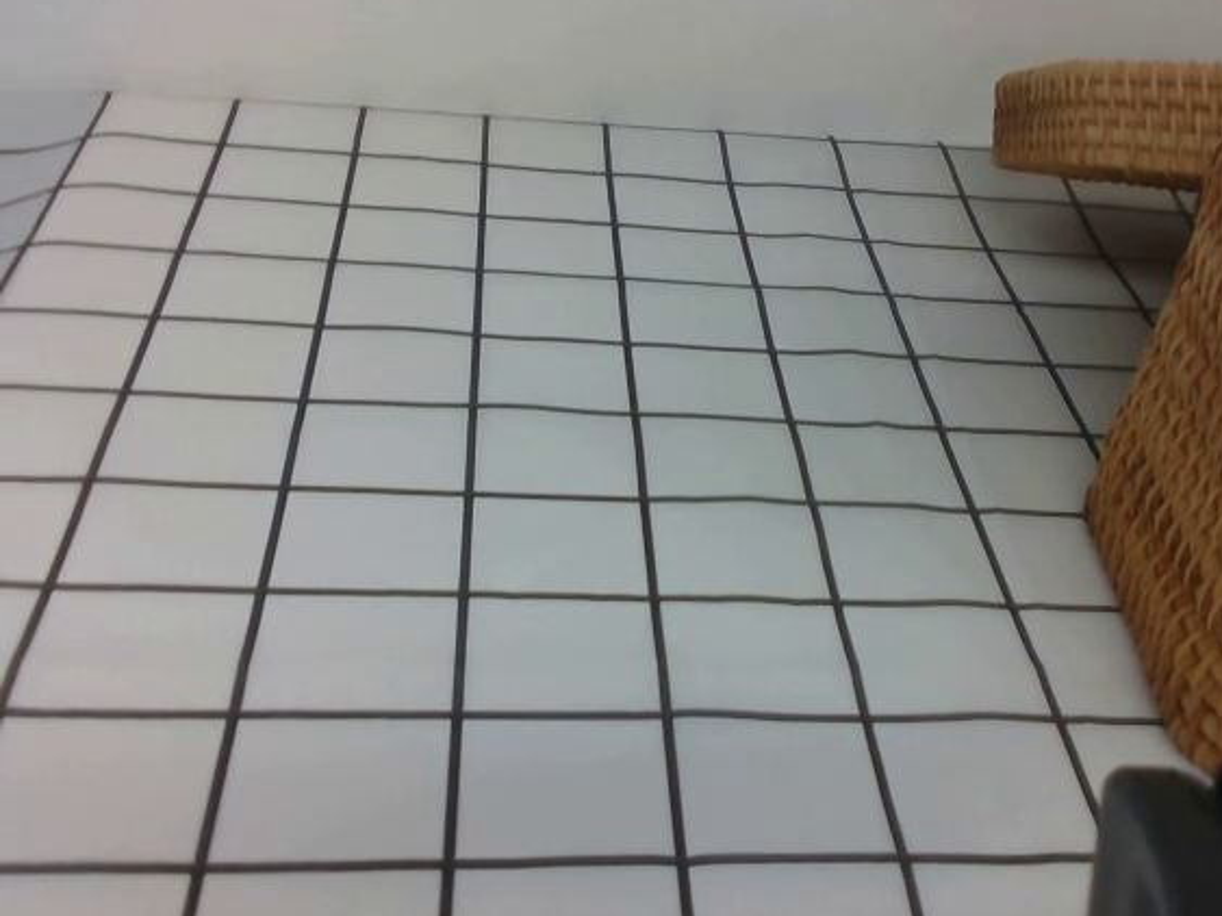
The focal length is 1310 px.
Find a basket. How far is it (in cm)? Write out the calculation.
Location: (1121, 122)
Edge pixels: (1160, 185), (1163, 64)
Size in pixels = √((1163 - 1160)² + (185 - 64)²) = 121 px
Physical size ≈ 4.6 cm
Distance = focal length · physical size / size in pixels = 1310 · 4.6 / 121 = 49.8 cm
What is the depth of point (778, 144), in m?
0.722
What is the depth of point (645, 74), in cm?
69.3
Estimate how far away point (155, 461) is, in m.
0.446
